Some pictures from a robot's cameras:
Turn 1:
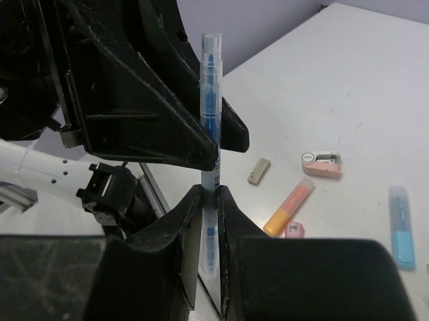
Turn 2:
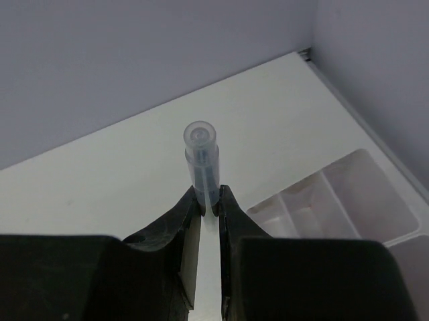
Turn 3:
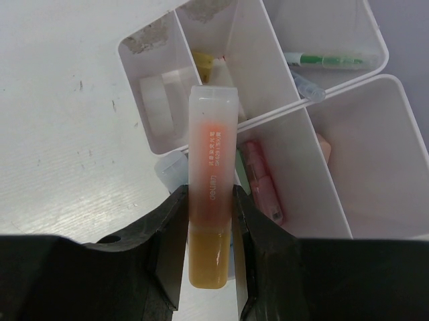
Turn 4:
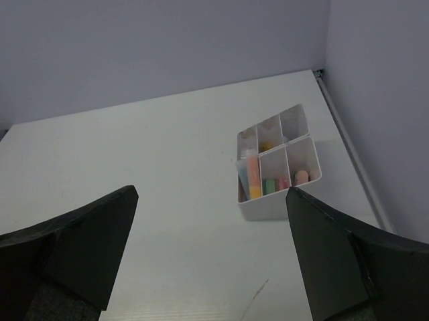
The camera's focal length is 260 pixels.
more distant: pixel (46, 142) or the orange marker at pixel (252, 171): Pixel (46, 142)
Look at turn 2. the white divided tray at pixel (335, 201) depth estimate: 274 mm
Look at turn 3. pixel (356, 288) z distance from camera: 31 mm
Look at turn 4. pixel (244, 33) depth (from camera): 743 mm
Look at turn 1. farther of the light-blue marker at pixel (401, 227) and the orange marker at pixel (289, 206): The orange marker
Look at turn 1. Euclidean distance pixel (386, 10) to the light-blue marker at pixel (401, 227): 580 mm
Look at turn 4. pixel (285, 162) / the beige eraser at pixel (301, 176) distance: 48 mm
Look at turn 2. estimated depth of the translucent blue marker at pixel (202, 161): 116 mm
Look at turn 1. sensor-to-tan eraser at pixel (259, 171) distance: 489 mm
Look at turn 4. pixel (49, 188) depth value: 720 mm
